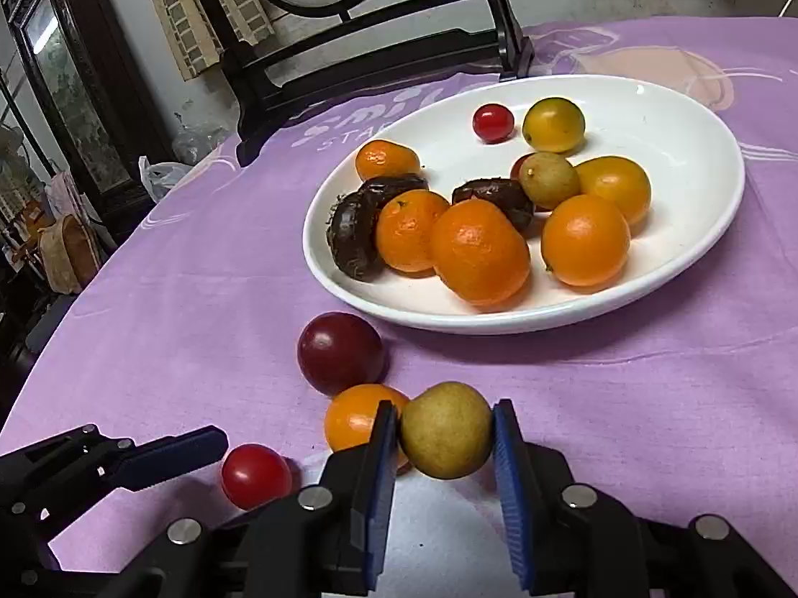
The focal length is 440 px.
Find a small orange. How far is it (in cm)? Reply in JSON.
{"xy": [588, 233], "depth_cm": 16.8}
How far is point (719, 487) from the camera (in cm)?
11.9
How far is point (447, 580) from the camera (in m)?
0.129
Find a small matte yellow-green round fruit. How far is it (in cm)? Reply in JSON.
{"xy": [444, 430], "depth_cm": 10.8}
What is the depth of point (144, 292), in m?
0.335
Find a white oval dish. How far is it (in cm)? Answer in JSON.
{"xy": [691, 158], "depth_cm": 22.0}
